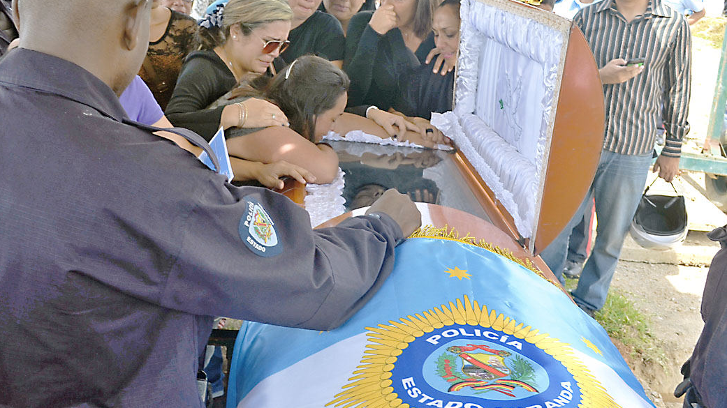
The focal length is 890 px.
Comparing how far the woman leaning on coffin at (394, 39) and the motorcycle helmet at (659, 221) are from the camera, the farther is the motorcycle helmet.
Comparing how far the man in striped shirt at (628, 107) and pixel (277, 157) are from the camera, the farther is the man in striped shirt at (628, 107).
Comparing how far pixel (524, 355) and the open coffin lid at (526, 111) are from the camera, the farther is the open coffin lid at (526, 111).
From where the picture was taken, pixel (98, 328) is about 1.79 metres away.
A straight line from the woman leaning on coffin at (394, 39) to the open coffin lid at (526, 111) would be 0.93 metres long.
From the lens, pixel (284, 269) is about 1.85 metres away.
